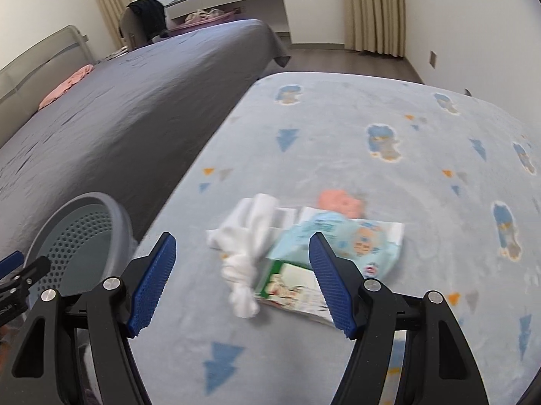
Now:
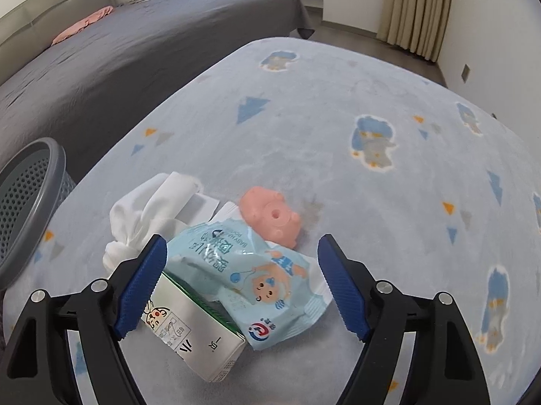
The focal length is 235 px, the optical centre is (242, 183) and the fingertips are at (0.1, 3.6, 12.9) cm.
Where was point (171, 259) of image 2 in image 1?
[290, 251]
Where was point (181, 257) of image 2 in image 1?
[300, 246]
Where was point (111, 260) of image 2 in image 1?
[236, 269]
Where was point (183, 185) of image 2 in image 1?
[269, 202]
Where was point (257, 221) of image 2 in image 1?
[337, 209]
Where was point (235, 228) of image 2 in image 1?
[329, 215]
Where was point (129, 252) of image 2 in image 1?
[251, 259]
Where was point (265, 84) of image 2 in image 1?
[289, 116]
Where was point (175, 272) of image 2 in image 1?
[296, 259]
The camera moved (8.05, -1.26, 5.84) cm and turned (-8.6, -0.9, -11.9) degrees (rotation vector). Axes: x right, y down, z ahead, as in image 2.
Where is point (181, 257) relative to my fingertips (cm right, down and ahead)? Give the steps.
Same point in image 1: (300, 246)
Lens distortion: small
Without the rotation = (300, 246) rotated by (8.6, 0.9, 11.9) degrees = (292, 220)
Disparity in x = 292 - 181 = 111 px
Pixels from centre = 292 - 242 = 50 px
Depth = (focal length * move right - pixels from centre * move ahead) / disparity = (235 * 8.05 - 50 * 5.84) / 111 = (1891.75 - 292) / 111 = 1599.75 / 111 = 14.4 cm
Right of the camera ≈ -4.0 cm
Down from the camera ≈ 4.8 cm
Offset = (right, down, depth) - fingertips = (-4.0, 4.8, 14.4) - (0.1, 3.6, 12.9) = (-4.1, 1.2, 1.5) cm
Would the fingertips close on that exact spot? maybe
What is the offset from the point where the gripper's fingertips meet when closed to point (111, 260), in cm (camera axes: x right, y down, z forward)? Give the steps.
Same point in image 1: (236, 269)
Lens distortion: too large to triangulate
Estimated depth ≈ 14.5 cm
Right of the camera ≈ -9.5 cm
Down from the camera ≈ 5.6 cm
Offset = (right, down, depth) - fingertips = (-9.5, 5.6, 14.5) - (0.1, 3.6, 12.9) = (-9.6, 2.0, 1.6) cm
Would the fingertips close on that exact spot? no
